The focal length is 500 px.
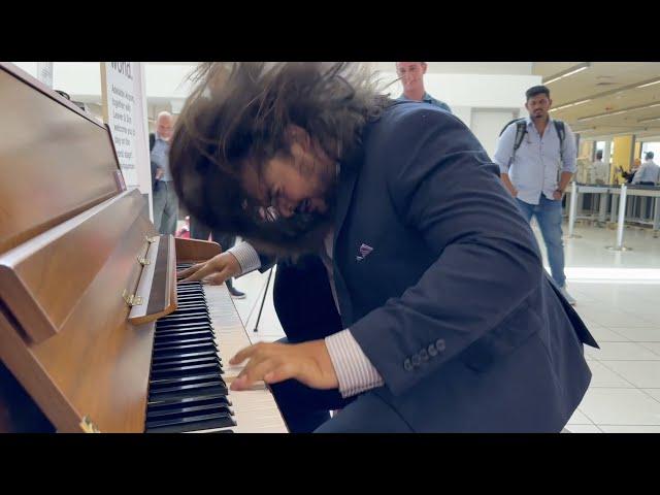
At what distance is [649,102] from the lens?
53.2ft

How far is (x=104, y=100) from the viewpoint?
2.48m

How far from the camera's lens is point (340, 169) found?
1.05m

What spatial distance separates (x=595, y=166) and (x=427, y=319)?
46.9 ft

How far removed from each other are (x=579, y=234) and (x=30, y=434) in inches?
405

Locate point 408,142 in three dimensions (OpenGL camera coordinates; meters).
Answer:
(0.15, 0.20, -0.95)

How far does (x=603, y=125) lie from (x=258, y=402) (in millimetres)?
27216

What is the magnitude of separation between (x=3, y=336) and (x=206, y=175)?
1.97 feet

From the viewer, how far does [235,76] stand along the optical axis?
98 centimetres

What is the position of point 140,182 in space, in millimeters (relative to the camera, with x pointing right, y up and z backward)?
(-1267, 439, -3379)

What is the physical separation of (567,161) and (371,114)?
13.2 feet

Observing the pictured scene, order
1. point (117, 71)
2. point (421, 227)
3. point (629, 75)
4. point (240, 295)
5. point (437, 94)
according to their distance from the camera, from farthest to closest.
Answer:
1. point (629, 75)
2. point (437, 94)
3. point (240, 295)
4. point (117, 71)
5. point (421, 227)

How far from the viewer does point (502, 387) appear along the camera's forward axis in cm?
95

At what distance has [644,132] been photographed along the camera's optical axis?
82.1ft

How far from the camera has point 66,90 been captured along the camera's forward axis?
24.9 ft

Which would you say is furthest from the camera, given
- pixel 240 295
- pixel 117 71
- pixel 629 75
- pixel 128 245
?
pixel 629 75

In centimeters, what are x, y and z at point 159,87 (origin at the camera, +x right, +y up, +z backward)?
(-259, 243, -766)

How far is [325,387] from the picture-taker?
82 centimetres

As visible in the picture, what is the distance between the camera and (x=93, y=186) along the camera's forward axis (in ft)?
4.07

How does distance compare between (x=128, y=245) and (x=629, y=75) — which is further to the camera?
(x=629, y=75)

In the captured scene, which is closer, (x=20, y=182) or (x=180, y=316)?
(x=20, y=182)

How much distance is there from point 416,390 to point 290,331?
660 millimetres

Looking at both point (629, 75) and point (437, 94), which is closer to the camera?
point (437, 94)
